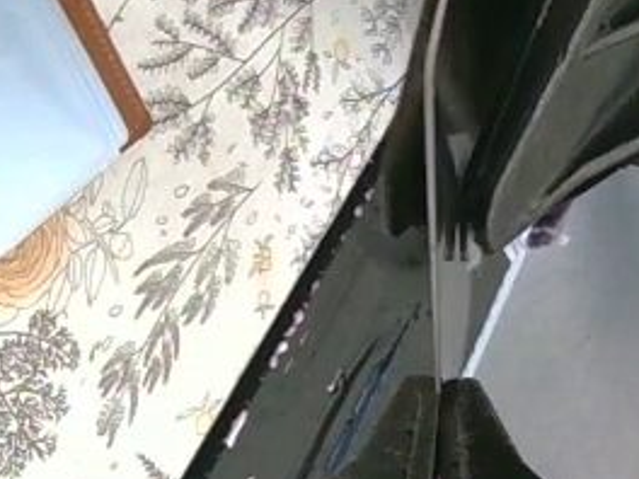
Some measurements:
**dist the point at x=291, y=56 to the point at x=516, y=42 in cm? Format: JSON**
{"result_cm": 24.6}

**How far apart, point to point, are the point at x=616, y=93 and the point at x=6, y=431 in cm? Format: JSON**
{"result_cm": 20.8}

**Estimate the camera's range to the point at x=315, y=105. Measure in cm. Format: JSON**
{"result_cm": 41.7}

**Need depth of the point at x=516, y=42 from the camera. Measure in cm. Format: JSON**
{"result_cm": 16.4}

